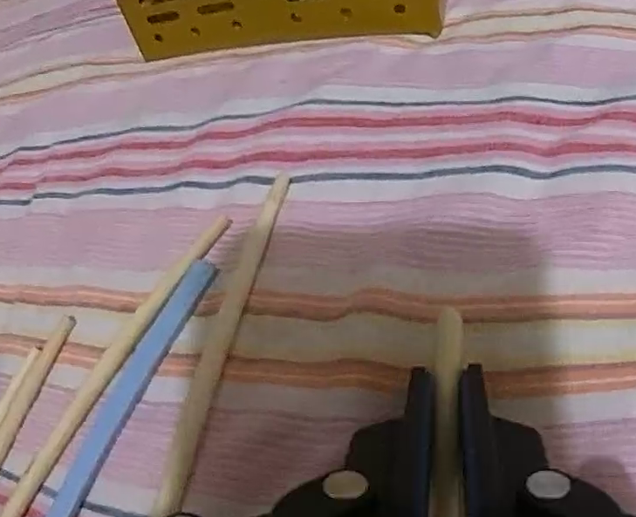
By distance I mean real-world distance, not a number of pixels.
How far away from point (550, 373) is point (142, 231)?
136mm

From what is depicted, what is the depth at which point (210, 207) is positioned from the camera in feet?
0.574

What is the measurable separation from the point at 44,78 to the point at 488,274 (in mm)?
272

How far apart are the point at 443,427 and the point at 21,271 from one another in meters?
0.168

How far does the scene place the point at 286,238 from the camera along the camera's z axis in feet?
0.524

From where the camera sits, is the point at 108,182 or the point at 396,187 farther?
the point at 108,182

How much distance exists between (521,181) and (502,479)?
9.7 cm

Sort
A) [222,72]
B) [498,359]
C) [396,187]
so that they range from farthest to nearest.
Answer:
[222,72] → [396,187] → [498,359]

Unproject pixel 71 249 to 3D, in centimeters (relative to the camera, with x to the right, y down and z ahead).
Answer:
(-9.3, -0.2, 18.6)

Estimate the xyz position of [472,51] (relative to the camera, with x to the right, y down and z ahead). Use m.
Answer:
(0.055, -0.078, 0.185)

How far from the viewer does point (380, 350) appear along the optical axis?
133 millimetres

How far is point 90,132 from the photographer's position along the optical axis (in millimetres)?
224

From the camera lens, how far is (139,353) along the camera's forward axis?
151 mm

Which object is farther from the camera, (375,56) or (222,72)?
(222,72)

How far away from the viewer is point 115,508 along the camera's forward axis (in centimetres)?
12.8

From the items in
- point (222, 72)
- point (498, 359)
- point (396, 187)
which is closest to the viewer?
point (498, 359)

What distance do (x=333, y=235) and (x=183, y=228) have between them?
0.052 meters

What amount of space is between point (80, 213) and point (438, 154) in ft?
0.446

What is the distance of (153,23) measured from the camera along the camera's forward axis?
0.232 metres

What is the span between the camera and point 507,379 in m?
0.118

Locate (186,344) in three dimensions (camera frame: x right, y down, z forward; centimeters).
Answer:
(-3.8, 2.4, 15.0)

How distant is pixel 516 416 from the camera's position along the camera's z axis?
0.113 metres
